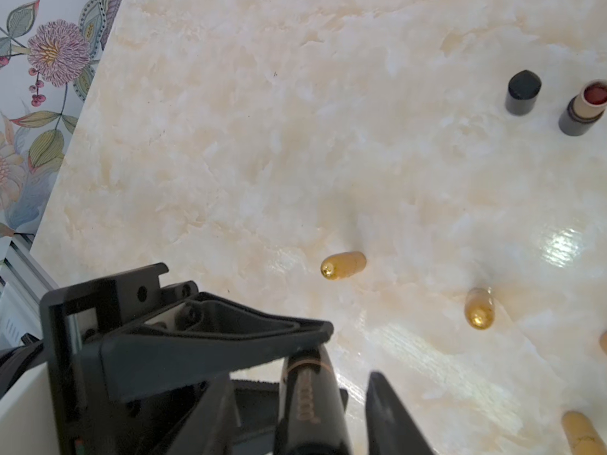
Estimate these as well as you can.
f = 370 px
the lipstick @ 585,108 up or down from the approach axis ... up
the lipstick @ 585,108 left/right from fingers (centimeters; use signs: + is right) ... 17.7
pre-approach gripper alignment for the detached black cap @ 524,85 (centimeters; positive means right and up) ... [15.6, 3.4]
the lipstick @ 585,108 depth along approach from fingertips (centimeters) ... 16.4
